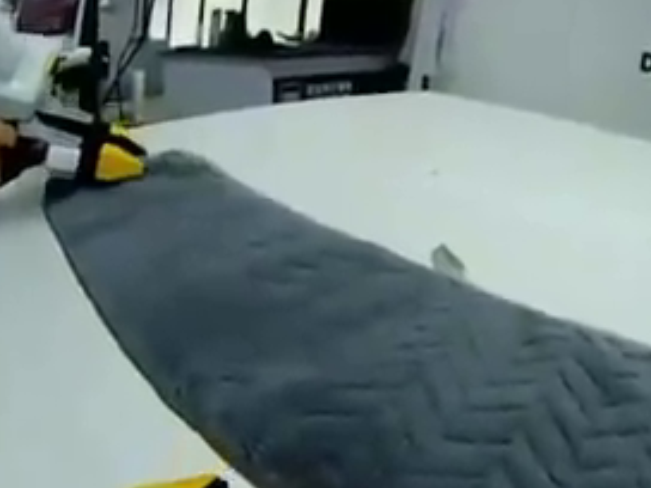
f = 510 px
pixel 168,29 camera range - 633 centimetres
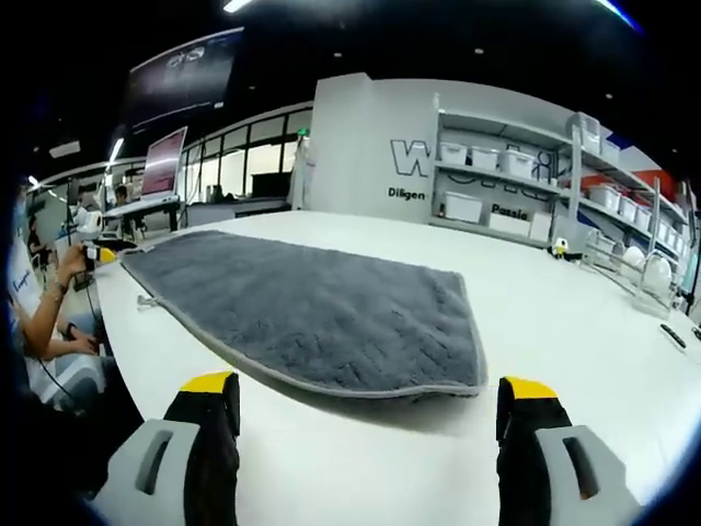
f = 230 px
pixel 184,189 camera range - 496 centimetres
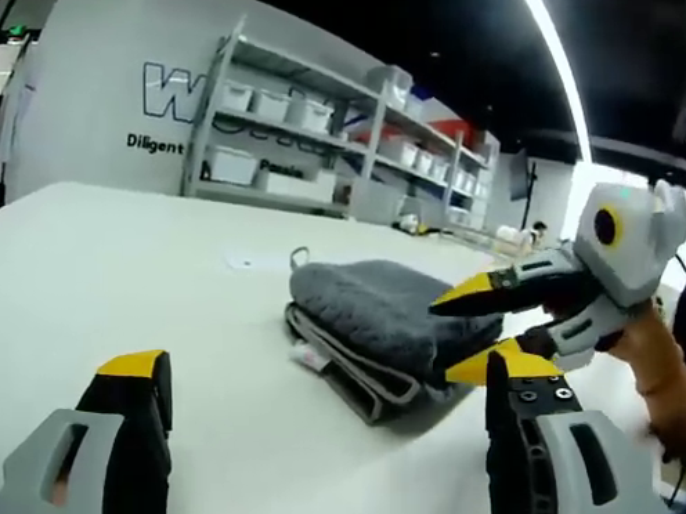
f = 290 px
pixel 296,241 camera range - 66 centimetres
